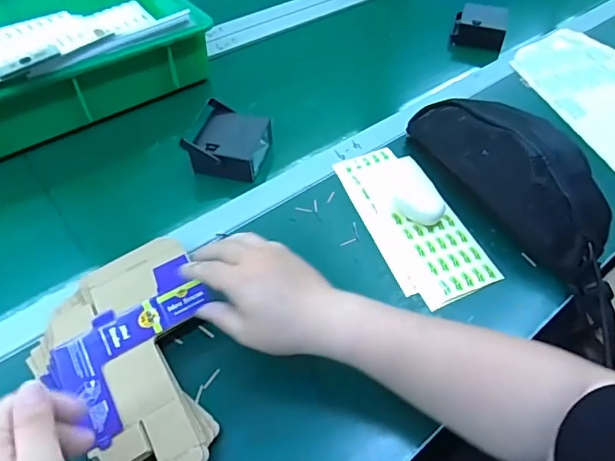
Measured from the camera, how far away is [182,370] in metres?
0.458

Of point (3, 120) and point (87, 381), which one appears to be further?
point (3, 120)

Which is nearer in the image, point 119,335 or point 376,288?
point 119,335

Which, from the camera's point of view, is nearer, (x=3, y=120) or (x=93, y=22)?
(x=3, y=120)

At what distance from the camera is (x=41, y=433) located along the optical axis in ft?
0.978

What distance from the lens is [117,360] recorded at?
43.6cm

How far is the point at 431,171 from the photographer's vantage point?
605 millimetres

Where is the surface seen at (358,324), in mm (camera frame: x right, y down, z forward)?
(41, 73, 379)

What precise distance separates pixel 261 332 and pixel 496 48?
0.681 m

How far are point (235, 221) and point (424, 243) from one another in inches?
8.72

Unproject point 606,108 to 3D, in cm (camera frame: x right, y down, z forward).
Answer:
(49.7, -20.3, 75.7)

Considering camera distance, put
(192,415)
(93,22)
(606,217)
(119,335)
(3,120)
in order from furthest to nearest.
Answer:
(93,22) → (3,120) → (606,217) → (119,335) → (192,415)

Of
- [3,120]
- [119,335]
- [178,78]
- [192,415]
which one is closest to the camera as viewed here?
[192,415]

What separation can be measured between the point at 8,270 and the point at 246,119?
40.8 centimetres

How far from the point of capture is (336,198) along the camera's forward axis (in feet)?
1.918

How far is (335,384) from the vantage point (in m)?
0.439

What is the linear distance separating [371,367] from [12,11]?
773 mm

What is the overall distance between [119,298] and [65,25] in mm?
521

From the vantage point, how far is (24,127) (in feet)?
2.043

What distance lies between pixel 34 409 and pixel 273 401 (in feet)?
0.634

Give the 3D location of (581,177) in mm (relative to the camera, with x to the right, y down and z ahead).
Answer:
(291, -56, 488)

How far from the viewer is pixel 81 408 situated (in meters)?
0.326

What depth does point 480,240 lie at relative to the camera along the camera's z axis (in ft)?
1.769
